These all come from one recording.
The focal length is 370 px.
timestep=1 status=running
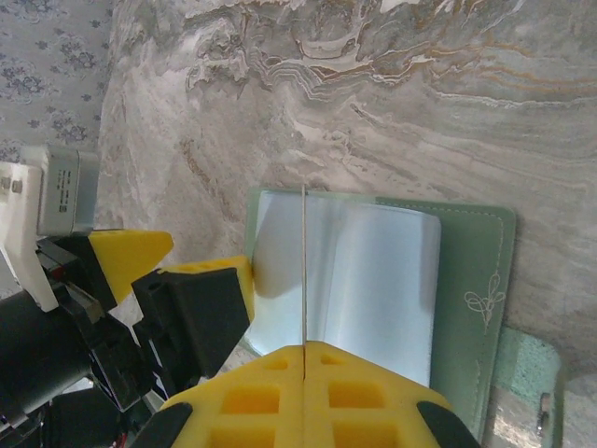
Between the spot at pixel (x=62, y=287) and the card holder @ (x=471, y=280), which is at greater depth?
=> the spot at pixel (x=62, y=287)
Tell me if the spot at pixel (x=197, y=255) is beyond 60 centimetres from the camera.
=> no
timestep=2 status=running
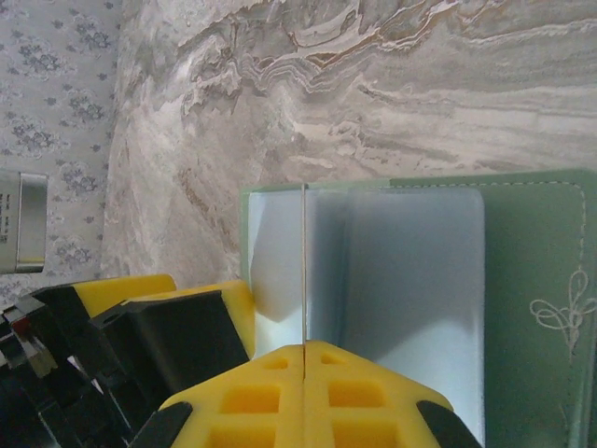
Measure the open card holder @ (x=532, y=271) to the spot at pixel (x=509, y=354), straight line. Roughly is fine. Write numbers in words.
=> two centimetres
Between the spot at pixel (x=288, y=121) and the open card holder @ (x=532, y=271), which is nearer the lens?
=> the open card holder @ (x=532, y=271)
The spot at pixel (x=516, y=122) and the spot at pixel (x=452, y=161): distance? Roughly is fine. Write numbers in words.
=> two centimetres
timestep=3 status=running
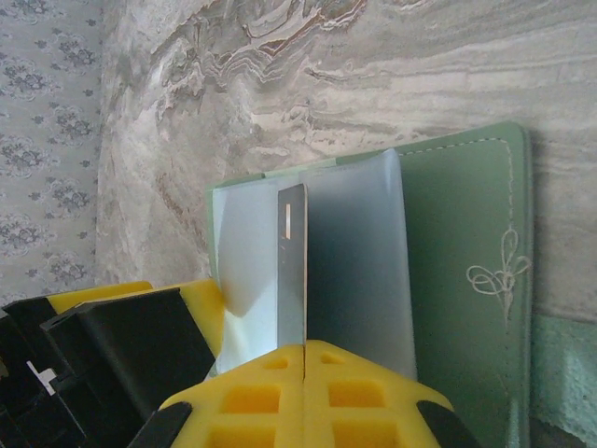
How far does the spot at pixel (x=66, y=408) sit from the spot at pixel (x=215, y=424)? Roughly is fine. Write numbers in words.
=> ten centimetres
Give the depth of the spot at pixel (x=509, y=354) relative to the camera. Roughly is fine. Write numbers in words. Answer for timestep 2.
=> nine centimetres
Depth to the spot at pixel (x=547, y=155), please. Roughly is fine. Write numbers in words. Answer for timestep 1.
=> twelve centimetres
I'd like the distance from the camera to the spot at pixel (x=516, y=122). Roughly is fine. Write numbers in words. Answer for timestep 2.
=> ten centimetres
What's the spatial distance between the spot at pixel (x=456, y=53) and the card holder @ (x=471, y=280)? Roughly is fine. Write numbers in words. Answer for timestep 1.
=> nine centimetres
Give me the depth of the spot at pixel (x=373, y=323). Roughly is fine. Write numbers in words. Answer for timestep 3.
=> nine centimetres
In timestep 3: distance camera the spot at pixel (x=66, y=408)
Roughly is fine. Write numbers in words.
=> twelve centimetres
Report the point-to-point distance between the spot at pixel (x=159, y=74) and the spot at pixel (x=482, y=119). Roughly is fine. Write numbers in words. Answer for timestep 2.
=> thirty-five centimetres
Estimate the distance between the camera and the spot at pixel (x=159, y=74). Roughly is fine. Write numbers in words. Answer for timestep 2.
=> thirty-seven centimetres
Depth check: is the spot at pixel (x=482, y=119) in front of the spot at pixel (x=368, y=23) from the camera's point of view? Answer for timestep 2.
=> yes
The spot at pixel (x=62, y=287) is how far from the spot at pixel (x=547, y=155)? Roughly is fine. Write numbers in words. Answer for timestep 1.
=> twenty-two centimetres
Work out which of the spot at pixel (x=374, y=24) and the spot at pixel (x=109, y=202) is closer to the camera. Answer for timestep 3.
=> the spot at pixel (x=374, y=24)
